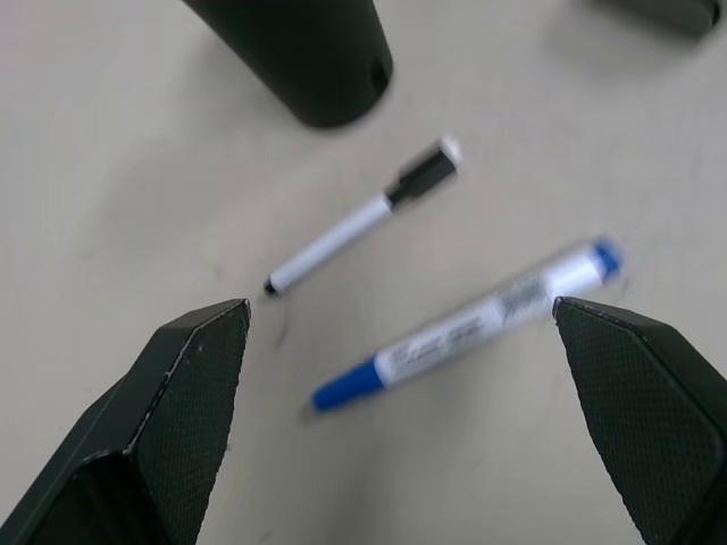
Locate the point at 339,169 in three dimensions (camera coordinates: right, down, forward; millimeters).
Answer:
(-12, -53, 225)

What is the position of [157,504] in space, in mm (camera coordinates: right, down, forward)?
(-28, 31, 60)

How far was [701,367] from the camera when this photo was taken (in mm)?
66

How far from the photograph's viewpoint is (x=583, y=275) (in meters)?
0.16

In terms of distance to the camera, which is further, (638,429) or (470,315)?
(470,315)

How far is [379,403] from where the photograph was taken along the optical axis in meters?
0.18

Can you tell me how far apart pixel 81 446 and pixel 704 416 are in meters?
0.08

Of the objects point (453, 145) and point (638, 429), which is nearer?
point (638, 429)

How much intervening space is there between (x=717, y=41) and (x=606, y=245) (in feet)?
0.31

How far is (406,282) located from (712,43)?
154 mm

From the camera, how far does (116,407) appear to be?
61 mm

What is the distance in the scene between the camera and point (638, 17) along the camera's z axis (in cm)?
18.8

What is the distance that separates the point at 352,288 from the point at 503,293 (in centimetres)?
6.6

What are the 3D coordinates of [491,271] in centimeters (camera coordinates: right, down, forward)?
(5.2, -0.2, 18.2)

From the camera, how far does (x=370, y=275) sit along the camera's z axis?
20.1cm

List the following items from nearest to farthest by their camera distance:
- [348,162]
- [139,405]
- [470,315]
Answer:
1. [139,405]
2. [470,315]
3. [348,162]

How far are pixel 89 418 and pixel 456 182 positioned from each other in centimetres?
17.1

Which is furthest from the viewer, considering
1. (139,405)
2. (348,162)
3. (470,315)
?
(348,162)

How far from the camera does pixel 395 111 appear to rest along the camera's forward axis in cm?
22.3

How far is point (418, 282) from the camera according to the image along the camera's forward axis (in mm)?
192

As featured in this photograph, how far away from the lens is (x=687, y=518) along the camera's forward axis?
0.06 meters

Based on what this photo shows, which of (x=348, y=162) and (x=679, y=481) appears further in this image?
(x=348, y=162)
